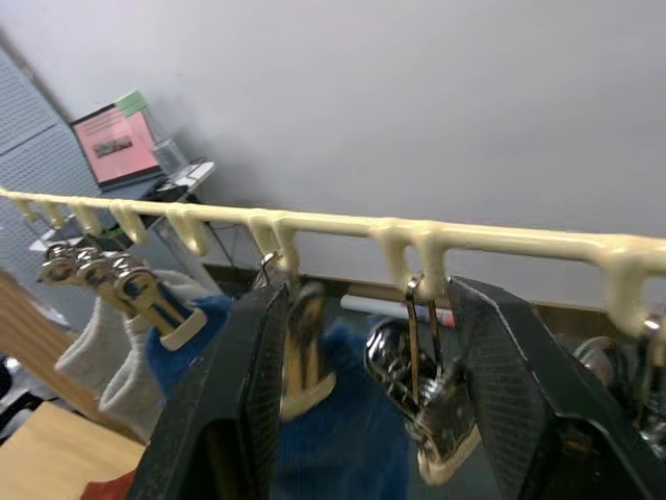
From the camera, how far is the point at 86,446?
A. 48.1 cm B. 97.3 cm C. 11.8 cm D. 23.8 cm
A
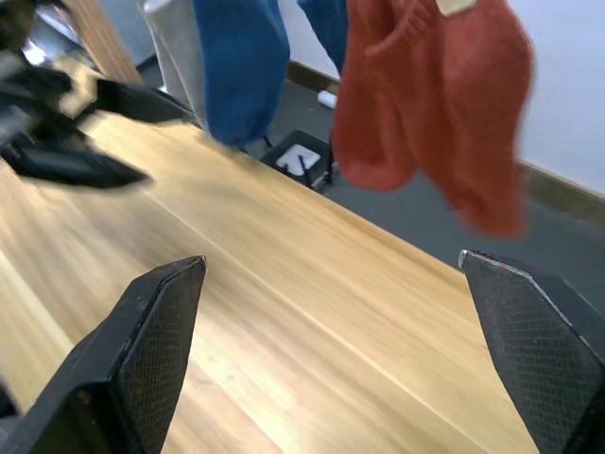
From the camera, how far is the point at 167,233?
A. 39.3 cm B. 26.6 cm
A
